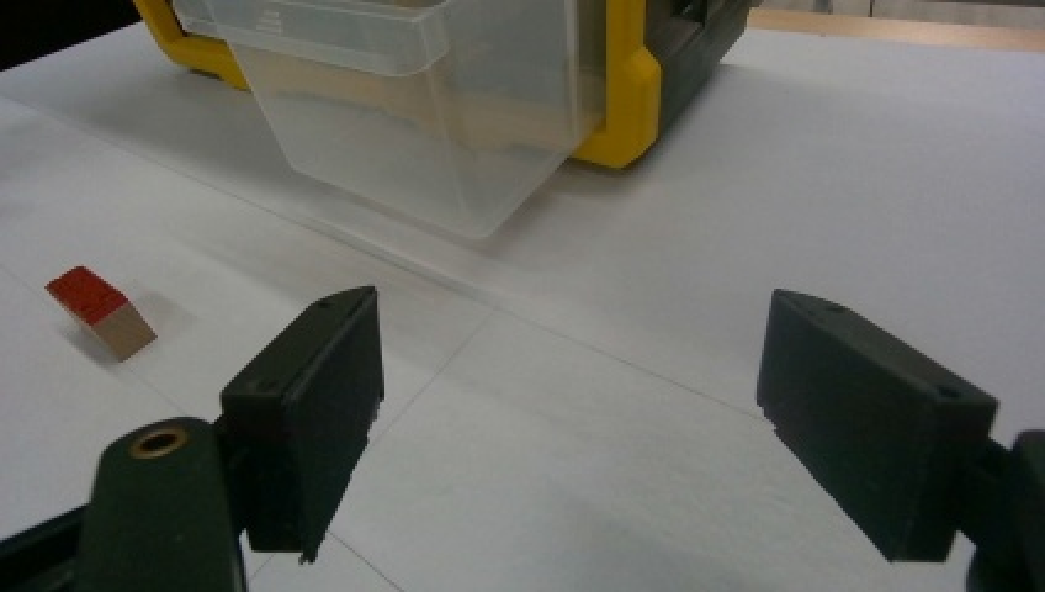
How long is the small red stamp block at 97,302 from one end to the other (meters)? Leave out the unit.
0.039
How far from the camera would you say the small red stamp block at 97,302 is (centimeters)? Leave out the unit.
19.3
